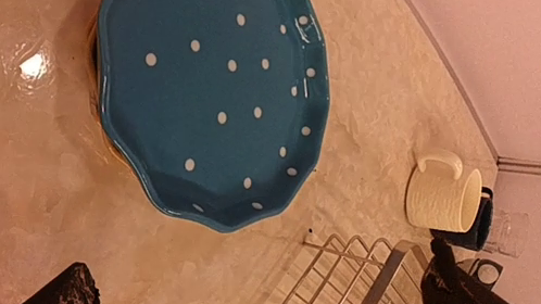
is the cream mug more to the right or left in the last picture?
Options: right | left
right
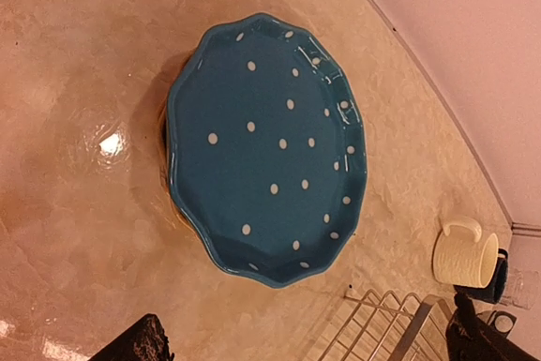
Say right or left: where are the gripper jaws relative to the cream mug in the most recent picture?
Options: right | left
left
